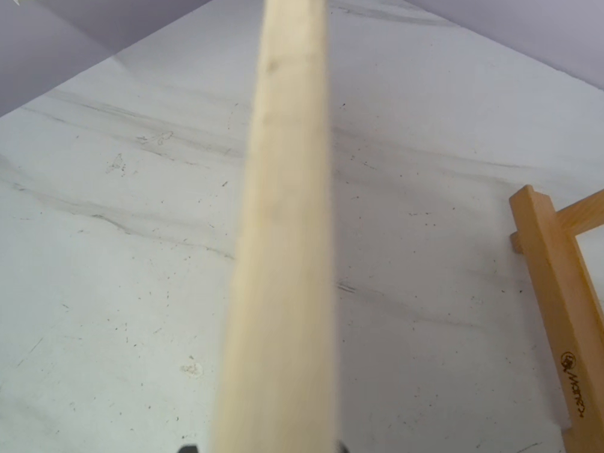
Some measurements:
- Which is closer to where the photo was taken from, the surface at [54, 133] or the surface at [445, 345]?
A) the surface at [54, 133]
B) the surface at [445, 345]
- B
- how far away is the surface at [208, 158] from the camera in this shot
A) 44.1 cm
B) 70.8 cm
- A
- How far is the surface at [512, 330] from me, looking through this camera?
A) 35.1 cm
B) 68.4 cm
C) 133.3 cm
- A
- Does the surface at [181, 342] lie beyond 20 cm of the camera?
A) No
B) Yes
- B
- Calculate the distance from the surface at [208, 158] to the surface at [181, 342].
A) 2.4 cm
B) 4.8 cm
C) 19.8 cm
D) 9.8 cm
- C
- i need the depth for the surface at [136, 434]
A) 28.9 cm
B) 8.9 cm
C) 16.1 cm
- A
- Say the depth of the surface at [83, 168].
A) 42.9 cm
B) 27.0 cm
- A
